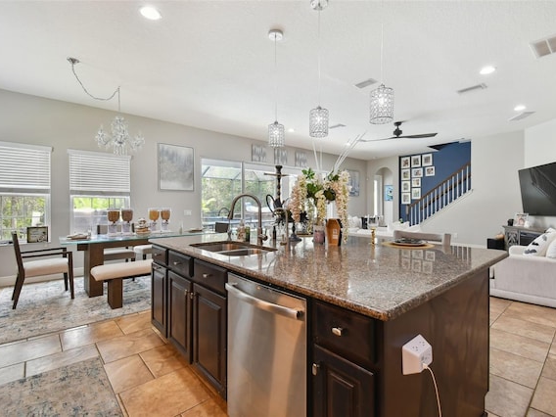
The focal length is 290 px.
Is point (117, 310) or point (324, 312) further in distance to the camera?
point (117, 310)

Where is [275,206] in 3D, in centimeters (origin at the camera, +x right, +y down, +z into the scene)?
(-2, -2, 243)

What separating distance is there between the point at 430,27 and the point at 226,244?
2.70 m

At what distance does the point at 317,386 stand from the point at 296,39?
291cm

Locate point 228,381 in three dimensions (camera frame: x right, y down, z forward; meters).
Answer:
(-0.26, 0.93, 1.55)

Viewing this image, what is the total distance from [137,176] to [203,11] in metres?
3.76

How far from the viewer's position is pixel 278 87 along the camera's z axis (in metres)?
3.97

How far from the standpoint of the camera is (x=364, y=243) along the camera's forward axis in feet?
7.33

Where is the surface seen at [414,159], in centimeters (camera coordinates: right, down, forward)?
(454, -164, 941)

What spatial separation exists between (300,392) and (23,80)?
5.08 meters

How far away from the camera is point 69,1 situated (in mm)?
2353

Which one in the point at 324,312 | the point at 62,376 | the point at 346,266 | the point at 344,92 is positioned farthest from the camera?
the point at 344,92

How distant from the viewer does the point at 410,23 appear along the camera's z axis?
2563 millimetres

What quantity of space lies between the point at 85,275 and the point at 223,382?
3306 mm

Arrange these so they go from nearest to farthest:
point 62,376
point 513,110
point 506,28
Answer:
point 62,376, point 506,28, point 513,110

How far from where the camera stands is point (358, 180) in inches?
392

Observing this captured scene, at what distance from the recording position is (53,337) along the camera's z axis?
2654 mm

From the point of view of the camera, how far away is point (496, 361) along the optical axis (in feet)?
7.15

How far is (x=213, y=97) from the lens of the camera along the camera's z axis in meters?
4.40

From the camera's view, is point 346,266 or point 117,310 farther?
point 117,310

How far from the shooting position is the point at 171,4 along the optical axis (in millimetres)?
2367

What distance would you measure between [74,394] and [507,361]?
3082 mm

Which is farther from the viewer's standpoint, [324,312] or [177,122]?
[177,122]
